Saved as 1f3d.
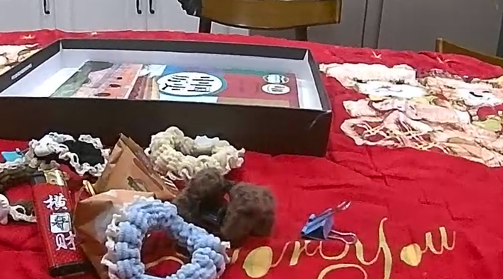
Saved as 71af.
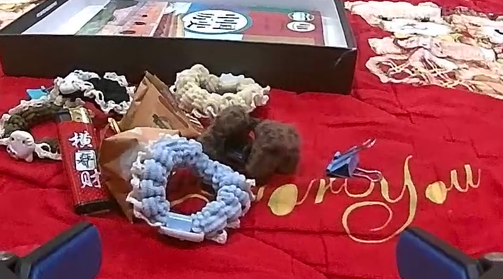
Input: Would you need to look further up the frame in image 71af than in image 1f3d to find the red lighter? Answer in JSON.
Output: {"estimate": "yes"}
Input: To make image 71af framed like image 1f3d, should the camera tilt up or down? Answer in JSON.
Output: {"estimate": "up"}
